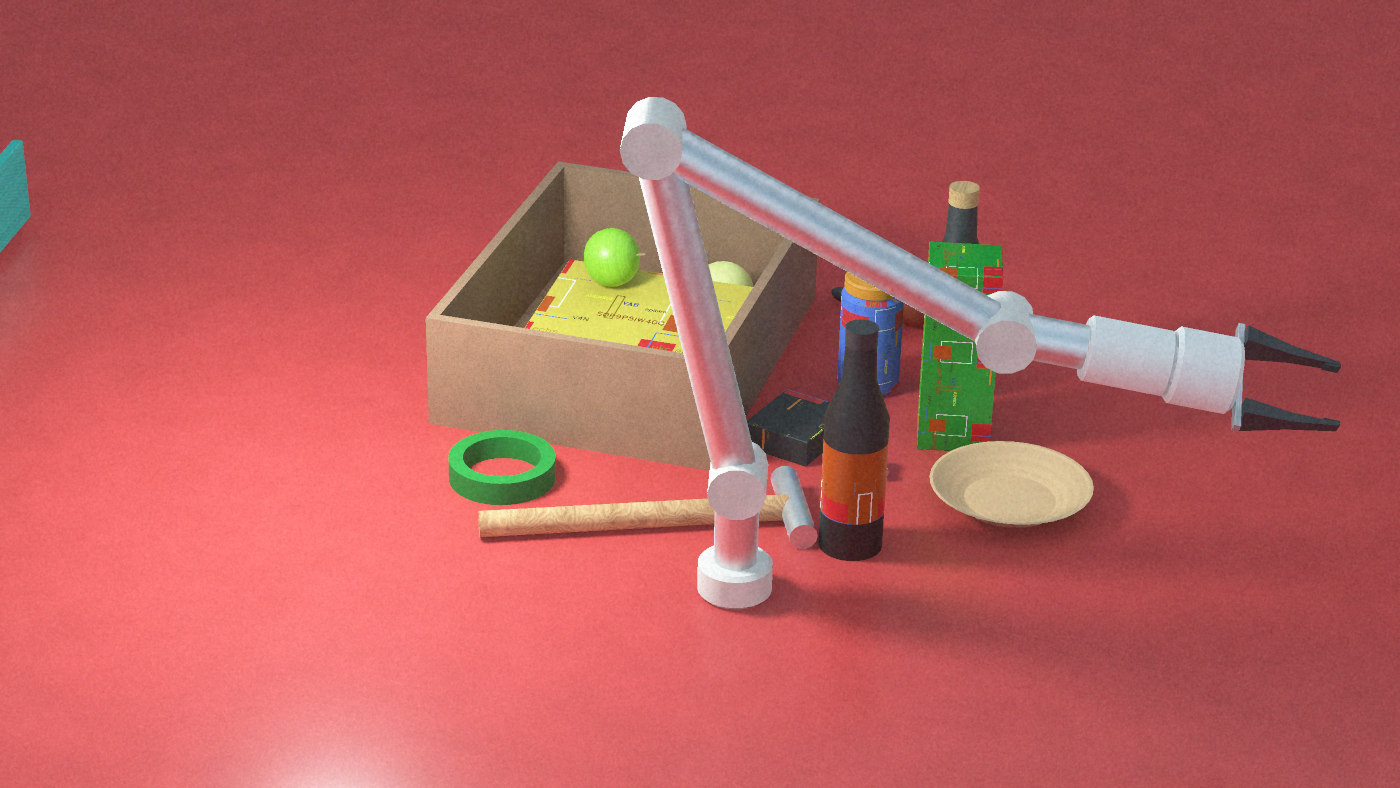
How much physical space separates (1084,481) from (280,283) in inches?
37.12

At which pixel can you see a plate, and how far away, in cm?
(1011, 483), 271.7 cm

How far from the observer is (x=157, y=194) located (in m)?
3.270

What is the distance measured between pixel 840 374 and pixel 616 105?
78.5cm

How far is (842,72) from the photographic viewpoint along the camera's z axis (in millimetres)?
3646

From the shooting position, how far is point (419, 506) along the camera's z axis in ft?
8.740

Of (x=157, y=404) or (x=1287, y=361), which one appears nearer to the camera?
(x=1287, y=361)

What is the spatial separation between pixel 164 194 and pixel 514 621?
1006mm

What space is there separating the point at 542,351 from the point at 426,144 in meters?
0.759

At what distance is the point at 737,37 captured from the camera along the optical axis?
12.292 ft

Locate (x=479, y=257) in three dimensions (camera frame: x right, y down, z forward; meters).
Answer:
(-0.228, -0.141, 2.869)

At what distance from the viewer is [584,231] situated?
310.3 centimetres

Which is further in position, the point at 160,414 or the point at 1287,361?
the point at 160,414

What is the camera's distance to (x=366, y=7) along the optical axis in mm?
3816

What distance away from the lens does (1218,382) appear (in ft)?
7.796

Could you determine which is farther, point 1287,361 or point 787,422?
point 787,422

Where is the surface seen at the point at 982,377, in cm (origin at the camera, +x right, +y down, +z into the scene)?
(27.8, -1.6, 273.5)

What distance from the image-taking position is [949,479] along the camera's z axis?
270.4cm
